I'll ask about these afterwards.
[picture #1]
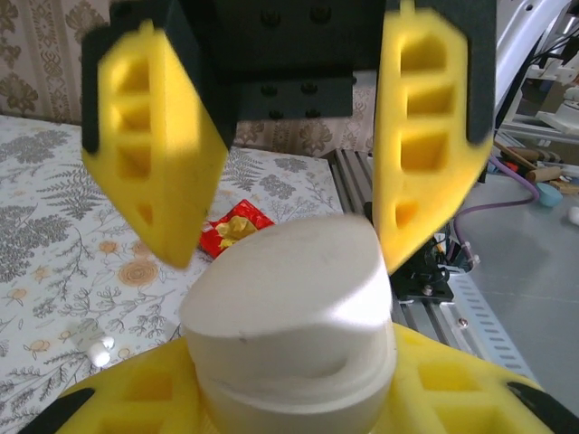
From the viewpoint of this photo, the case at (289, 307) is 5 centimetres away.
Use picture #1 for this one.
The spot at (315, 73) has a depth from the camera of 13 centimetres.
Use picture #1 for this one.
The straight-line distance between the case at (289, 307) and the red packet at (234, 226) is 40 centimetres.
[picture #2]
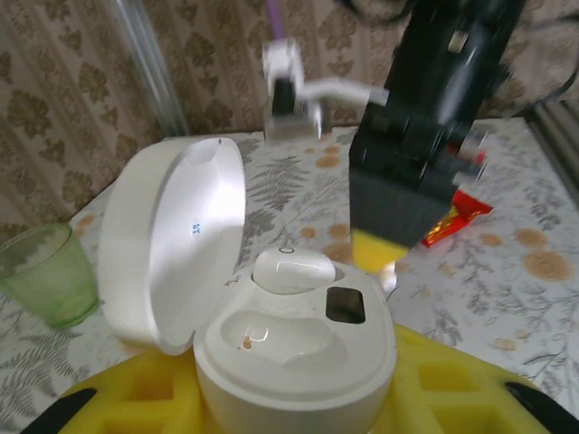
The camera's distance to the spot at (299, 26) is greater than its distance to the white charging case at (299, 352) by 57 centimetres.
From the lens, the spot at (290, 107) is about 21 centimetres away.
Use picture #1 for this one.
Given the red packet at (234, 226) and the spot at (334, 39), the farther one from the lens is the red packet at (234, 226).
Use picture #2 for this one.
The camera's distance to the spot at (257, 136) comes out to 71 centimetres.
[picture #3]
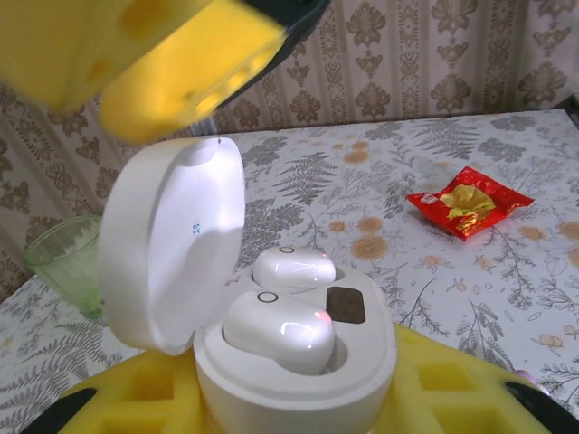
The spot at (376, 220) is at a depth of 42 centimetres.
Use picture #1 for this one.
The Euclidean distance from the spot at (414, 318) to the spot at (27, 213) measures 47 centimetres.
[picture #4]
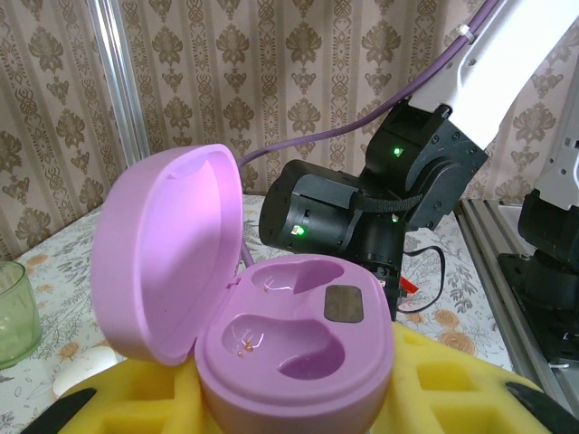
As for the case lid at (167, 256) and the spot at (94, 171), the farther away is the spot at (94, 171).
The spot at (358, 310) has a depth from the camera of 8 centimetres.
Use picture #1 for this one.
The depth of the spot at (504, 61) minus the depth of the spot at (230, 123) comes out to 19 centimetres.
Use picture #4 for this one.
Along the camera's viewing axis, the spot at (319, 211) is 26 centimetres out.
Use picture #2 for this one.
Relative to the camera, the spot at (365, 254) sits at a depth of 21 centimetres.
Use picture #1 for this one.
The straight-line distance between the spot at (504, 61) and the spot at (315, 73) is 30 centimetres.
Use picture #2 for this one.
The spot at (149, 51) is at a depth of 72 centimetres.
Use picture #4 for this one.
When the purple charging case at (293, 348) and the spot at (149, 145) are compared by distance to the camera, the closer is the purple charging case at (293, 348).
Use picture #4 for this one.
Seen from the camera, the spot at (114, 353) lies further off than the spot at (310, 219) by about 10 centimetres.
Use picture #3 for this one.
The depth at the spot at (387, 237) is 40 centimetres.
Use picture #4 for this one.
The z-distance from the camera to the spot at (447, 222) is 63 centimetres.
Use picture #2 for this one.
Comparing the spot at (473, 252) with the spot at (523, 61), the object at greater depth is the spot at (523, 61).
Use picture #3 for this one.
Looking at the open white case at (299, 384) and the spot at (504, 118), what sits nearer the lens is the open white case at (299, 384).
